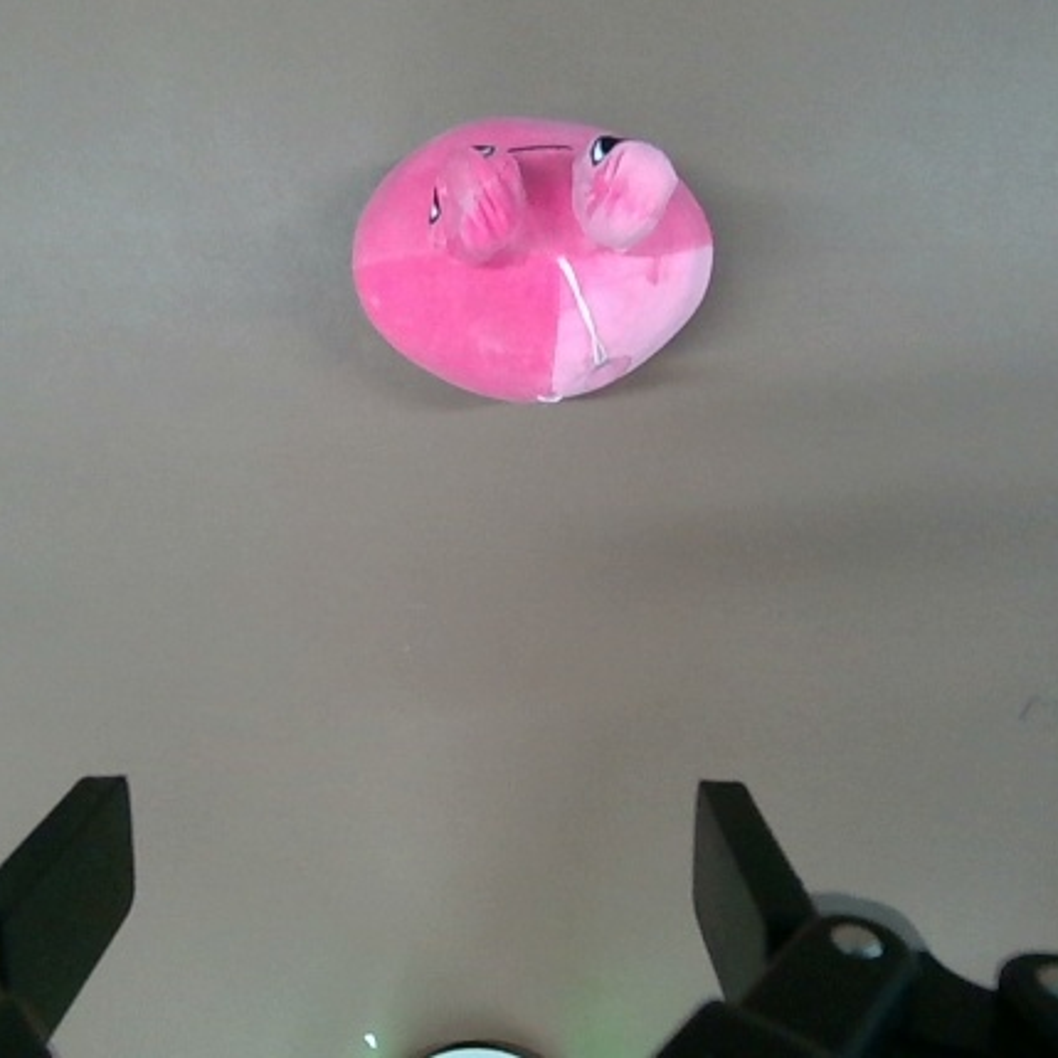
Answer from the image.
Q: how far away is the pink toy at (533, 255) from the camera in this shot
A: 44.7cm
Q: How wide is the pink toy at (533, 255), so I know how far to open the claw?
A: 18.5cm
